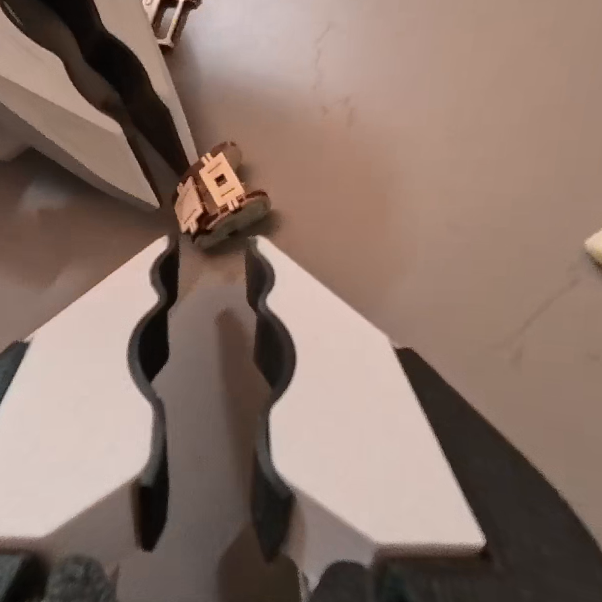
1. Need depth of the spot at (111, 460) from the camera.
70 millimetres
2. How far is the spot at (344, 150) from where the picture was taken?
163 millimetres
3. What's the z-distance of the spot at (208, 399) from the camera?
161 millimetres
4. Tell me the distance from the viewpoint to the spot at (246, 132).
172 millimetres
